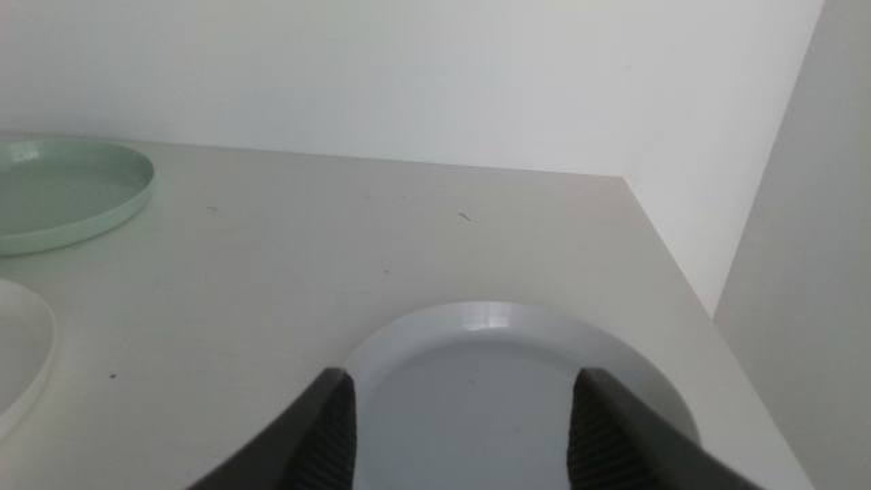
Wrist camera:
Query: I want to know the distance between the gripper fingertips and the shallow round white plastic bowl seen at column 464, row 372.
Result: ~24.5cm.
